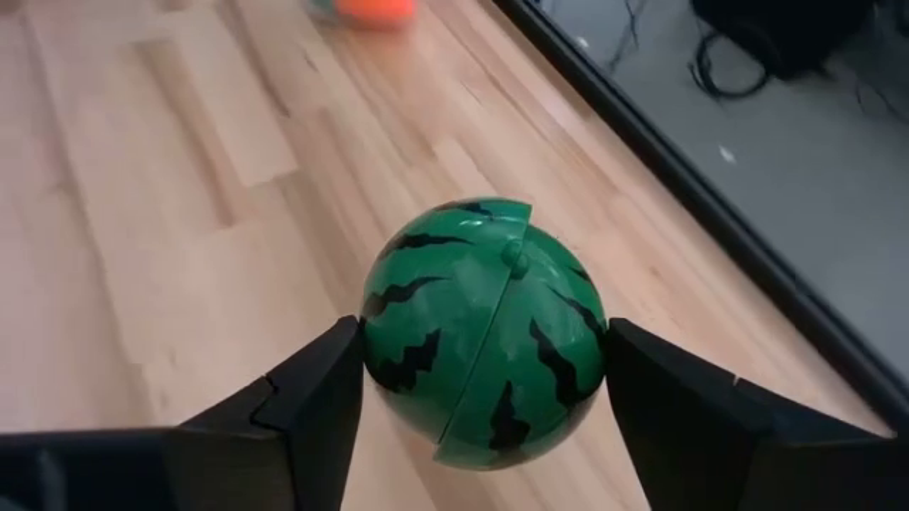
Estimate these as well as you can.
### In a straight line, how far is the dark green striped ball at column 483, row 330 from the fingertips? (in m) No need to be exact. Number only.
0.02

